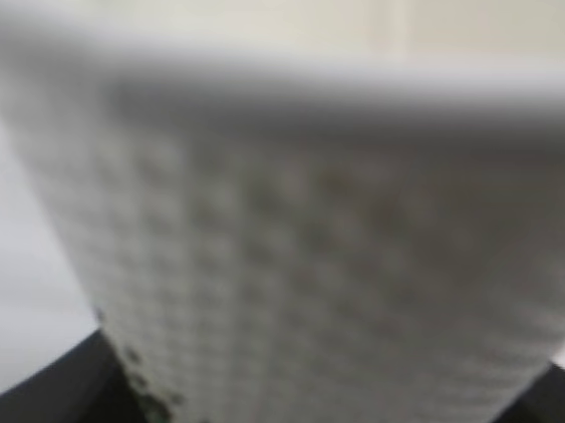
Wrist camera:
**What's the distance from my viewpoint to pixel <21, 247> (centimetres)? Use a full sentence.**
Pixel <21, 247> lies at roughly 25.2 centimeters from the camera.

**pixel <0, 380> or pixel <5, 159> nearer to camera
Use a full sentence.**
Comparing how far pixel <0, 380> and pixel <5, 159> are from the camera, the nearer is pixel <0, 380>.

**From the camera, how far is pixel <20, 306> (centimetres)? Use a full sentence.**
Relative to the camera, pixel <20, 306> sits at a depth of 22.8 centimeters.

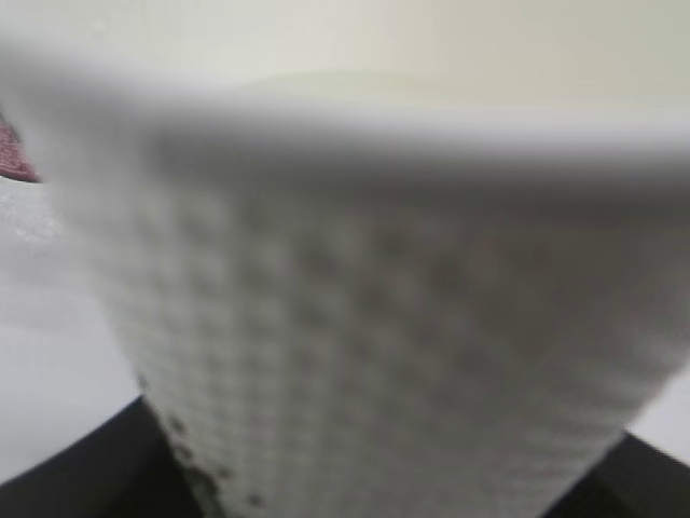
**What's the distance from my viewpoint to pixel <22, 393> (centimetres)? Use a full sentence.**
Pixel <22, 393> lies at roughly 21.1 centimeters from the camera.

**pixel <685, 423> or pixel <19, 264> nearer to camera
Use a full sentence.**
Comparing how far pixel <685, 423> and pixel <19, 264> are from the camera, the nearer is pixel <685, 423>.

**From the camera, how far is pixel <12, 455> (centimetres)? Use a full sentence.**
Relative to the camera, pixel <12, 455> sits at a depth of 19.2 centimeters.

